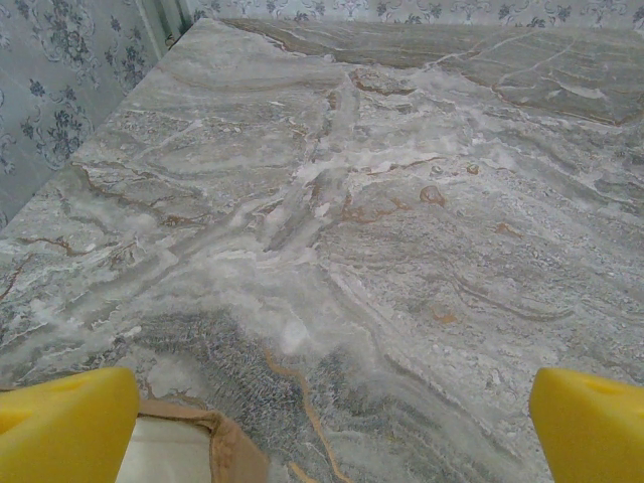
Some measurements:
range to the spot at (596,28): 331 millimeters
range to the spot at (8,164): 286 millimeters
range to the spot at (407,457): 139 millimeters
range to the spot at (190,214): 221 millimeters
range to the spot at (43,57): 303 millimeters
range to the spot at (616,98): 267 millimeters
